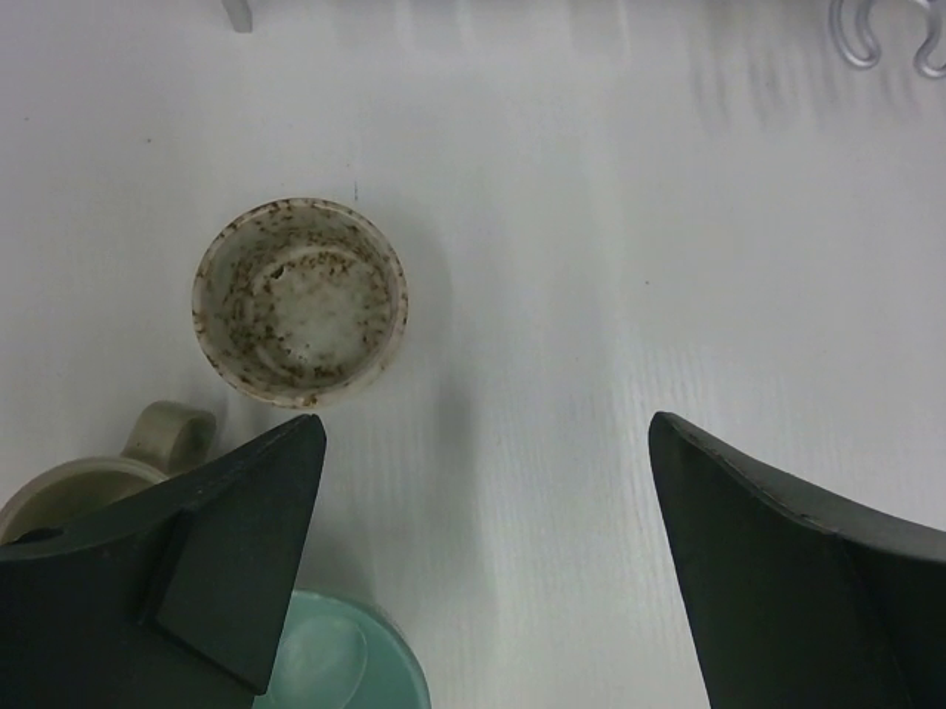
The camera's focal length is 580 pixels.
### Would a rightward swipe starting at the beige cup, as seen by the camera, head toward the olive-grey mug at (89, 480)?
no

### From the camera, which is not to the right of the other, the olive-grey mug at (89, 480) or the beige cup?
the olive-grey mug

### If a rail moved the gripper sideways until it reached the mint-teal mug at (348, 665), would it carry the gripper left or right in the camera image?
left

